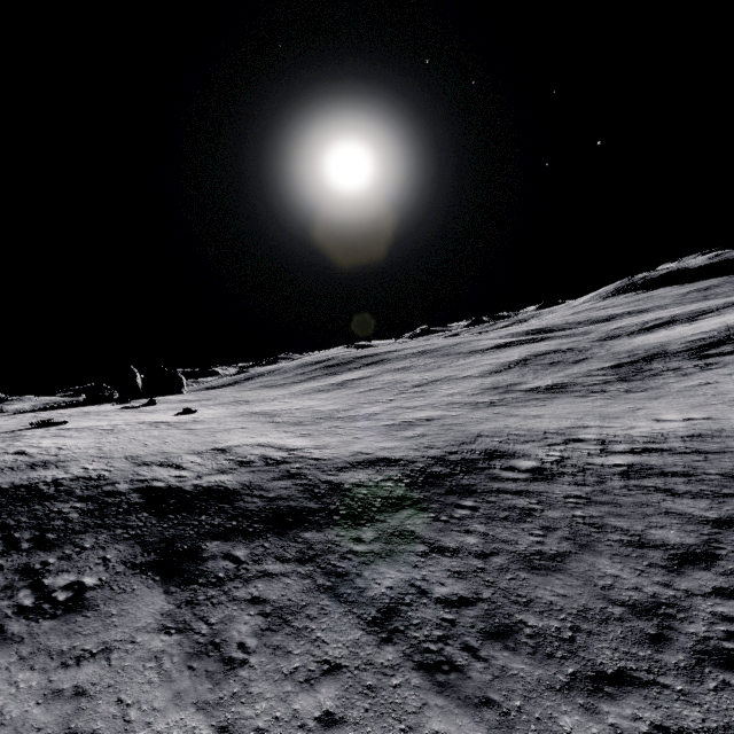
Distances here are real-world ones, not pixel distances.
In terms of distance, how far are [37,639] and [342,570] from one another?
26.5 feet

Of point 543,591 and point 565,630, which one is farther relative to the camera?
point 543,591

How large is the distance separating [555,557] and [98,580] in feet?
46.1

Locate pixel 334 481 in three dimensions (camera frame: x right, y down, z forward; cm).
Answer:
(-157, 549, 1766)

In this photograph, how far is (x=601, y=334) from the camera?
5756cm

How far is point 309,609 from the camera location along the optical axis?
32.8 ft

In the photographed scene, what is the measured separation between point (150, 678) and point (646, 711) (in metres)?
10.1

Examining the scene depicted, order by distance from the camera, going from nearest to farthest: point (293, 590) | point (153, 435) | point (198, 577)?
point (293, 590)
point (198, 577)
point (153, 435)

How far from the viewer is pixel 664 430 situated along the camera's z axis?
57.4ft

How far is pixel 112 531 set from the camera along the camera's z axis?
1441 cm

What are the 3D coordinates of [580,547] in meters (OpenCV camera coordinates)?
(6.26, 5.29, 10.74)

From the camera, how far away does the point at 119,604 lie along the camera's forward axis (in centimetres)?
1069

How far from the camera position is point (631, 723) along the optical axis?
20.9 feet

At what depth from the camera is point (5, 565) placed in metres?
12.4

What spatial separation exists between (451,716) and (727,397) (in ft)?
76.2

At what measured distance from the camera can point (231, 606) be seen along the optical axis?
10.4m

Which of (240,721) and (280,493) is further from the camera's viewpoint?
(280,493)

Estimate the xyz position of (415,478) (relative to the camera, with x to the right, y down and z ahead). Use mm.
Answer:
(2262, 5189, 17031)

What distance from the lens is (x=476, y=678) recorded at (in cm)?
755

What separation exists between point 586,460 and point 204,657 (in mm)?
15481

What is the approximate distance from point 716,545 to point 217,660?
13185 mm

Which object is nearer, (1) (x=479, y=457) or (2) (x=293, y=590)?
(2) (x=293, y=590)

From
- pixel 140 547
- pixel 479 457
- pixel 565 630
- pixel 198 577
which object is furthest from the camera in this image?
pixel 479 457
